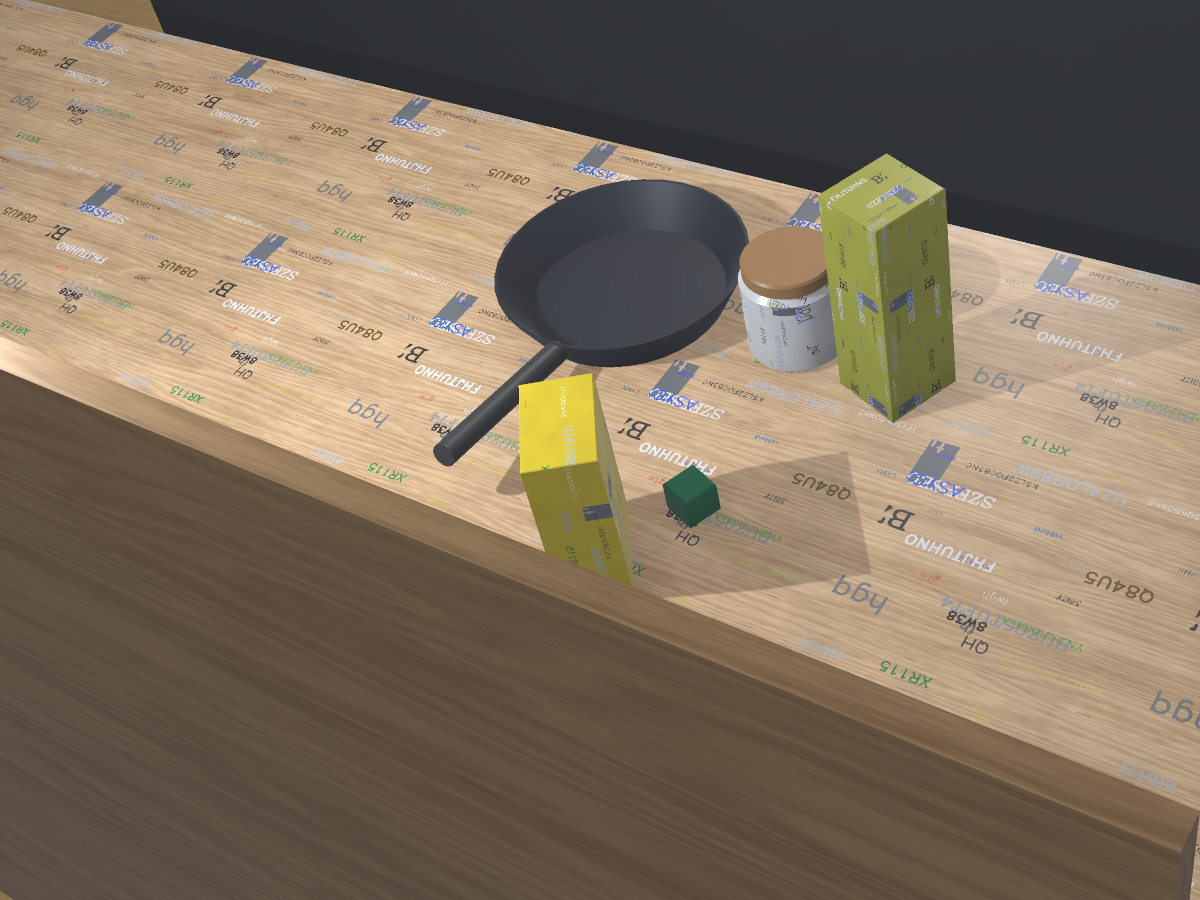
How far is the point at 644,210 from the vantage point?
1.673 metres

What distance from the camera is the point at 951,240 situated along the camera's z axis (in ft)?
5.216

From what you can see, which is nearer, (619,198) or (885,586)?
(885,586)

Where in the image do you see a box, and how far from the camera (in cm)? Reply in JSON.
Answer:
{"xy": [889, 285], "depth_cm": 134.1}

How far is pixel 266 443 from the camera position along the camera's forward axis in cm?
88.5

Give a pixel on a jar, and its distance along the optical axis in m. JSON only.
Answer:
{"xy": [787, 299], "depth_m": 1.447}

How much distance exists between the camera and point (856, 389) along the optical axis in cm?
146.7

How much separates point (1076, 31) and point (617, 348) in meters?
0.580

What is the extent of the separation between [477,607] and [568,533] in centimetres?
47.9

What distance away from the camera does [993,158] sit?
1849 mm

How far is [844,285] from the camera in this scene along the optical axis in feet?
4.541

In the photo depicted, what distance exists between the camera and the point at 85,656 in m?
1.282

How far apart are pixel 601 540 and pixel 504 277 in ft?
1.269

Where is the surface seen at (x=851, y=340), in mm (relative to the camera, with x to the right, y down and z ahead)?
(209, -91, 1426)

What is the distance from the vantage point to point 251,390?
64.08 inches

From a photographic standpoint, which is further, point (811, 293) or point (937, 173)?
point (937, 173)

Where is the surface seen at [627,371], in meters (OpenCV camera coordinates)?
(0.025, -0.071, 1.549)

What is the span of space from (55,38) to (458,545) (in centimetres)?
160.0

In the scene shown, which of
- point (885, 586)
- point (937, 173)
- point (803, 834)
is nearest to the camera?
point (803, 834)
